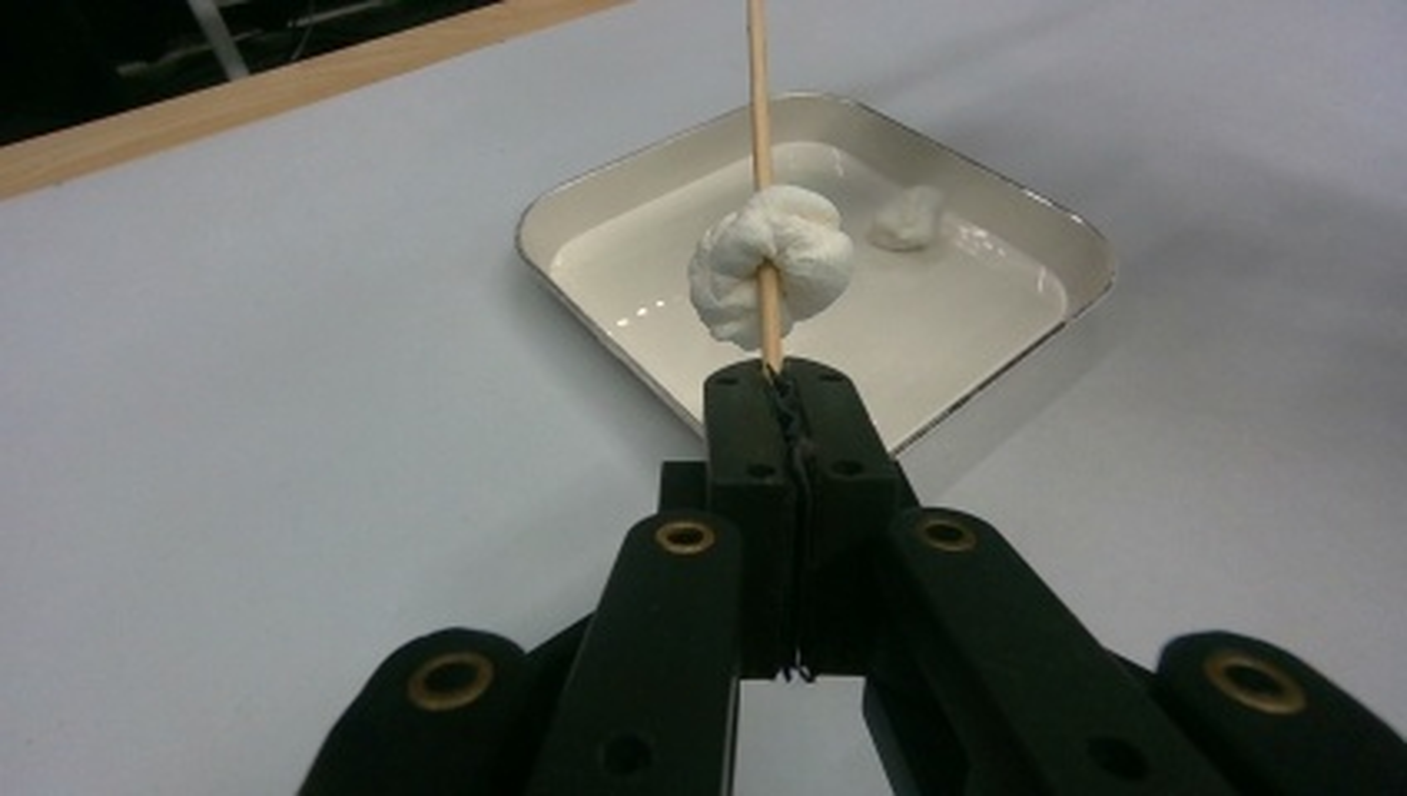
What's the minimum gripper opening that fits around the marshmallow near (907,220)? Answer in a sentence. Answer: A grasp on the marshmallow near (907,220) requires a jaw opening of about 2.2cm.
how far the marshmallow near (907,220) from the glossy cream tray near (950,306)
Answer in a sentence. Answer: The straight-line distance between the marshmallow near (907,220) and the glossy cream tray near (950,306) is 4.2cm.
For my depth test, please say which of the marshmallow near (907,220) and the wooden skewer near (768,276) is the farther object. Answer in a sentence. Answer: Looking at the marshmallow near (907,220) and the wooden skewer near (768,276), the one further back is the marshmallow.
